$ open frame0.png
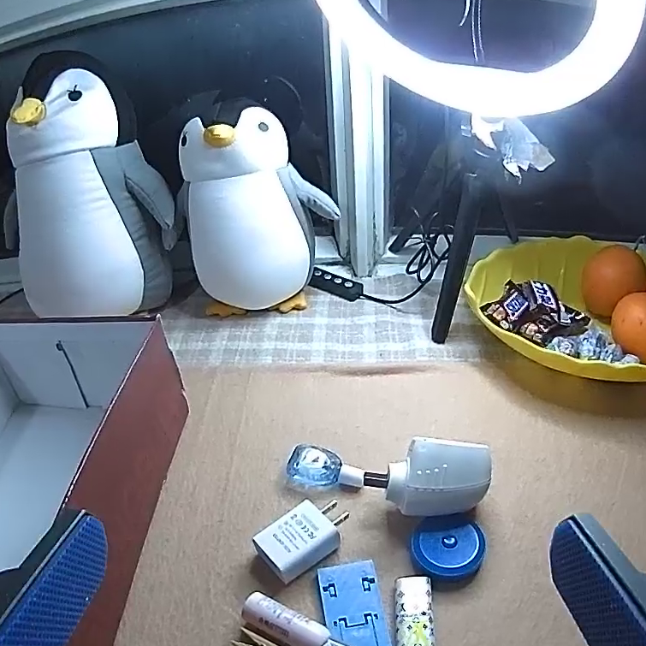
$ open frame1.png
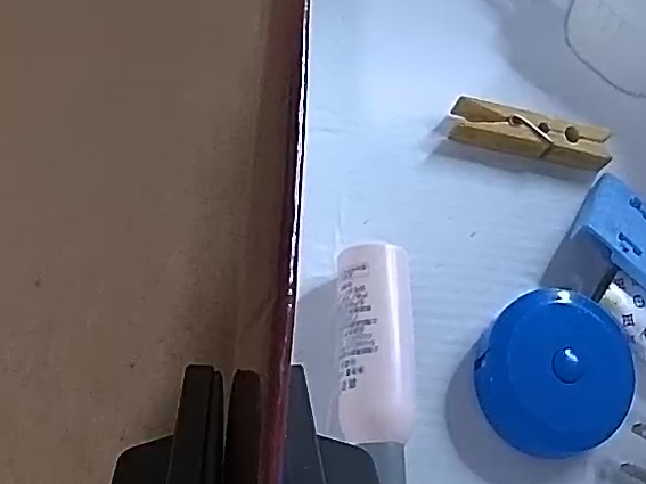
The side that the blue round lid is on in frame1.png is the right.
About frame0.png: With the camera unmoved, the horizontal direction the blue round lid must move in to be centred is left.
